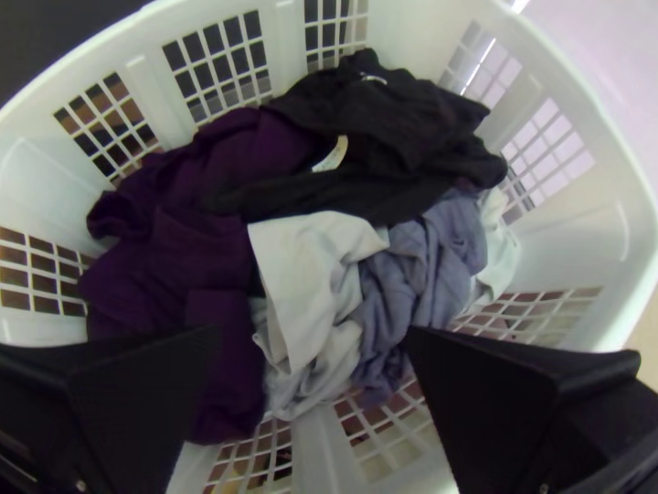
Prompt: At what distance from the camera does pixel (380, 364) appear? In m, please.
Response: approximately 0.230 meters

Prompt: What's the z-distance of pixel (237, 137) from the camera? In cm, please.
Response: approximately 25.8 centimeters

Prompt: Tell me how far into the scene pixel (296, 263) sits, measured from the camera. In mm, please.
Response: approximately 212 millimeters

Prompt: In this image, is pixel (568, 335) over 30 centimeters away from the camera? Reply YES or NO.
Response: NO

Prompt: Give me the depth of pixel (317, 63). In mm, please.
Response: approximately 333 millimeters

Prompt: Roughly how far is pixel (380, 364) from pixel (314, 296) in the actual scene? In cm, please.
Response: approximately 7.9 centimeters

